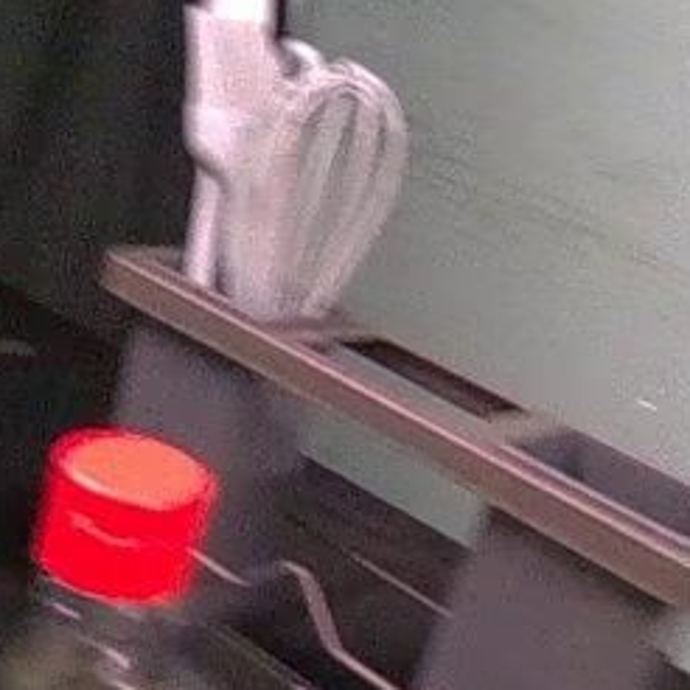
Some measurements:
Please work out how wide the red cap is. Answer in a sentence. I'd estimate 31 mm.
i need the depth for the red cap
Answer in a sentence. I'd estimate 200 mm.
